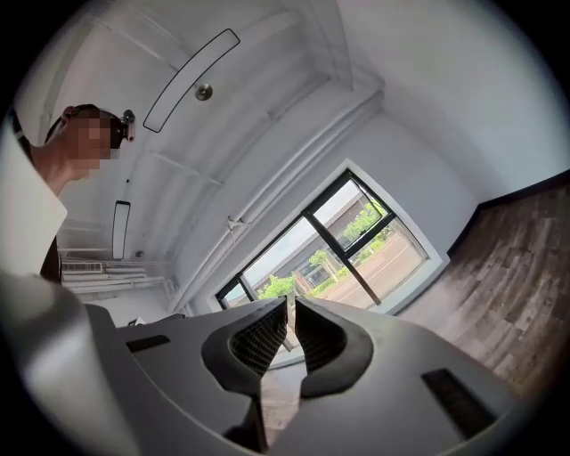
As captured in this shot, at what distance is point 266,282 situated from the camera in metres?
2.204

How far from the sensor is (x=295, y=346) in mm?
1907

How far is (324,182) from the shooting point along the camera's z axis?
5.330 ft

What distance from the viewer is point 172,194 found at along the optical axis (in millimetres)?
1871

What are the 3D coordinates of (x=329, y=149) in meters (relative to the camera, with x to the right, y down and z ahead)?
(0.535, -1.019, 1.506)

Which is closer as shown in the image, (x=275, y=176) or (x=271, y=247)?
(x=275, y=176)

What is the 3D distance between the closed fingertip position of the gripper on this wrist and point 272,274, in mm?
2191

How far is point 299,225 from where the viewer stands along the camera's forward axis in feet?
6.581

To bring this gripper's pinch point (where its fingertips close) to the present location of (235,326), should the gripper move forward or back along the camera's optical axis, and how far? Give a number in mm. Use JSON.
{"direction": "back", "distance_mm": 43}

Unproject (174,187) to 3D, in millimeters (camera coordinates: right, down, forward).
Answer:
(-1884, -711, 1810)

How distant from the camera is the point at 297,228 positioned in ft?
6.624

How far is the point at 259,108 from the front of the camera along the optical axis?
1.636 meters

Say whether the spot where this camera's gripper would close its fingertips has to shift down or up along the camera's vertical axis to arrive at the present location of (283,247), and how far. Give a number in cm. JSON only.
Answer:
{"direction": "down", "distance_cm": 22.1}

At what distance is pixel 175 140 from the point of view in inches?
52.76

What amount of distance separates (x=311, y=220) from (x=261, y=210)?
71.0cm

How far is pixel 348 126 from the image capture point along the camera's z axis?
1316 mm

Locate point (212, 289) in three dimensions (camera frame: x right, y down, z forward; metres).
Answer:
(-1.413, 1.128, 2.252)

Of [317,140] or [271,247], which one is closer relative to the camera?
[317,140]

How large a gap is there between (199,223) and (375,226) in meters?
2.955

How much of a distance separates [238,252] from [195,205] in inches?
52.17

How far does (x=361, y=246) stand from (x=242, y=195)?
1.827m

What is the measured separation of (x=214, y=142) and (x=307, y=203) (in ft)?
5.626

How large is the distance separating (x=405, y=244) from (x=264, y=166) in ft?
7.451

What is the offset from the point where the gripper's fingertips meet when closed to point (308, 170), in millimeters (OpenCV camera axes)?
(288, -813, 1519)
